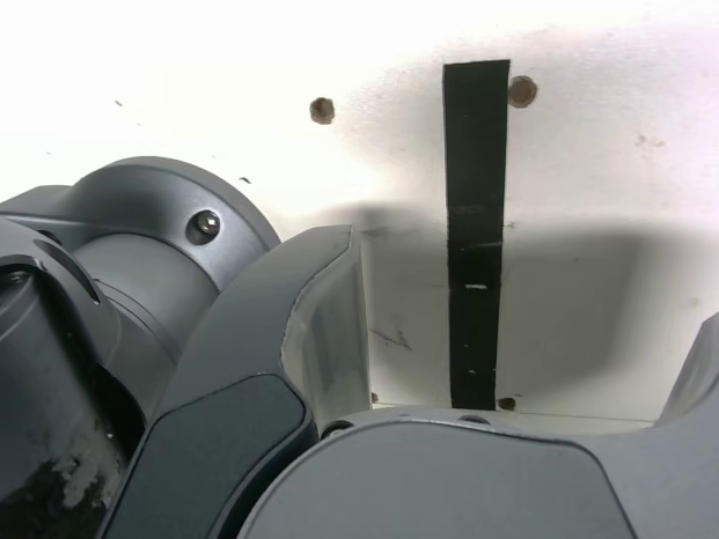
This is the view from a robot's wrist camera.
Between the point at [83, 231] and the point at [595, 408], the lens is nearest to the point at [83, 231].
In this image, the point at [93, 149] is behind the point at [6, 301] by roughly 0.086 m.
In the comparison between the point at [376, 394] and the point at [56, 134], the closer to the camera is the point at [56, 134].
Relative to the camera, the point at [542, 370] sits at a depth of 0.192 m.
The point at [83, 231] and the point at [376, 394] sit about 0.143 m from each other.
